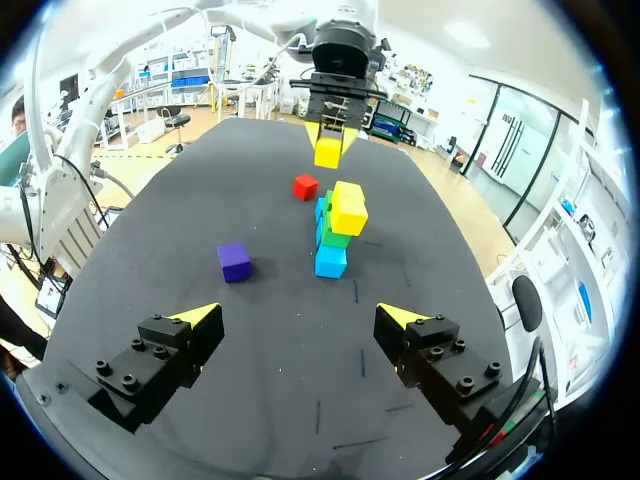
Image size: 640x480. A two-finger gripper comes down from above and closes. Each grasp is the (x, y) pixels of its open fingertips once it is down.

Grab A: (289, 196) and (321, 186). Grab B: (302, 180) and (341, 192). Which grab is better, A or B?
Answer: A

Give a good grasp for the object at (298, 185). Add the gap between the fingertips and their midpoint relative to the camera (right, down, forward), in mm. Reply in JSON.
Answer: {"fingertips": [[284, 184], [325, 196]], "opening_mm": 74, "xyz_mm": [-3, -74, 363]}

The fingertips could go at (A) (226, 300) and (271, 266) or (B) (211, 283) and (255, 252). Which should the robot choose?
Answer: B

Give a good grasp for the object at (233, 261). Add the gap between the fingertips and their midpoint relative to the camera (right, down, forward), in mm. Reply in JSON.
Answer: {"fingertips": [[212, 271], [256, 261]], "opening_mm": 52, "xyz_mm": [-81, 38, 229]}

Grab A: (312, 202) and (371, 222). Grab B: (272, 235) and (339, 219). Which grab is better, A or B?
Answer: A

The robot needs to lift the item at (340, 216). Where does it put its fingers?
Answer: [[310, 209], [372, 221]]

